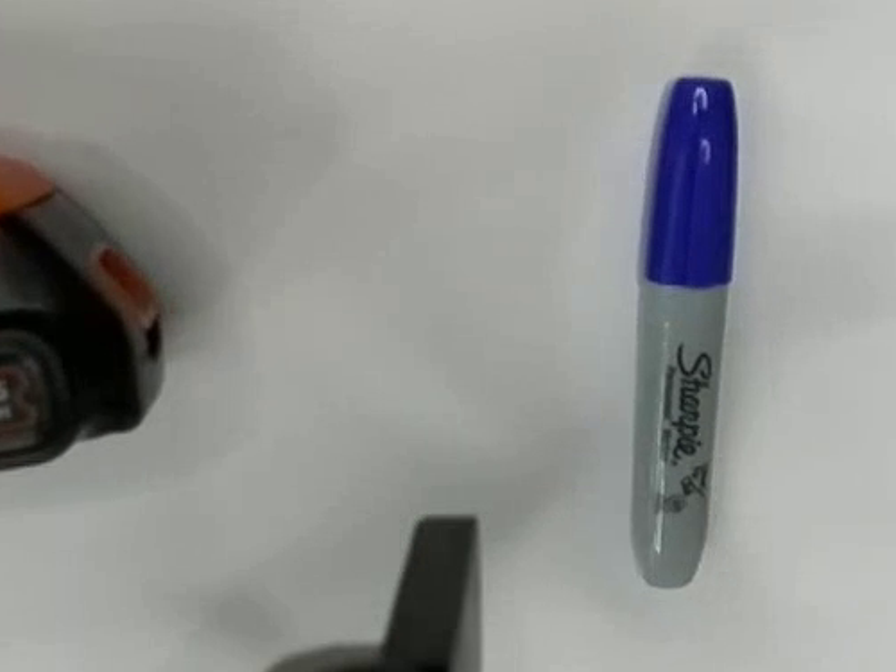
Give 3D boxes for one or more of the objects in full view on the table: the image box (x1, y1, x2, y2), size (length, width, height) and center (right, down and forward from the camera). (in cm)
blue sharpie marker: [631, 77, 737, 588]; [12.9, 2.0, 1.7]; [5.7, 0.3, 33.0] cm

